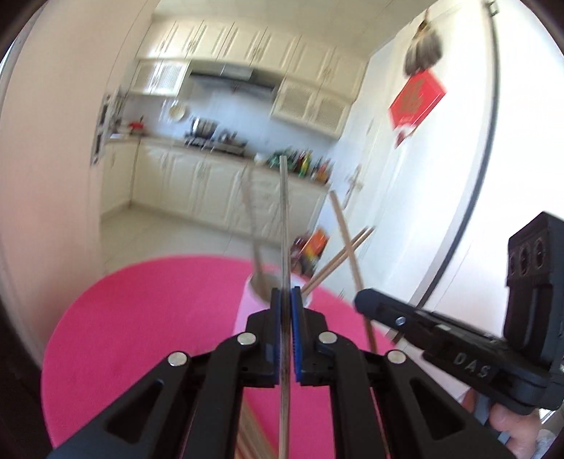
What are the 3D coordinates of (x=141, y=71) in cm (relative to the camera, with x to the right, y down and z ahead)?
(-169.0, -191.9, 176.7)

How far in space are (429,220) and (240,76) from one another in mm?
2191

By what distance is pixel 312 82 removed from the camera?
72.94 inches

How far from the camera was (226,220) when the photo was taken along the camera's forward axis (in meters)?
2.19

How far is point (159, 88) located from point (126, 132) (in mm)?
634

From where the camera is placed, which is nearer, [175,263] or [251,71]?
[175,263]

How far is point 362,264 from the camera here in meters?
0.81

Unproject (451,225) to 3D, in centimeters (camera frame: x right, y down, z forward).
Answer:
(40.1, -1.3, 41.7)

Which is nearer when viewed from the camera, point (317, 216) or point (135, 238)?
point (135, 238)

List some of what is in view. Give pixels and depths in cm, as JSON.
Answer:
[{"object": "cup", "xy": [250, 304], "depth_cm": 24.4}, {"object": "wooden chopstick", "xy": [284, 221], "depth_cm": 14.7}]

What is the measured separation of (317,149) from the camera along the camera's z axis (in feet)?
7.78

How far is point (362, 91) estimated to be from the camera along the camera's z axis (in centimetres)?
174.1

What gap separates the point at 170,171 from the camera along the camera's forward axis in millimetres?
1992

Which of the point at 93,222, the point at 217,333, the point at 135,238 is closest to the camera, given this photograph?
the point at 217,333

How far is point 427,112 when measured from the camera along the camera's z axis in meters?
0.57

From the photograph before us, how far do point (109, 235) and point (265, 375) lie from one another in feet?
6.78

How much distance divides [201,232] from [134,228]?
27.58 inches

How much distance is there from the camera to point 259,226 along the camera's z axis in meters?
2.20
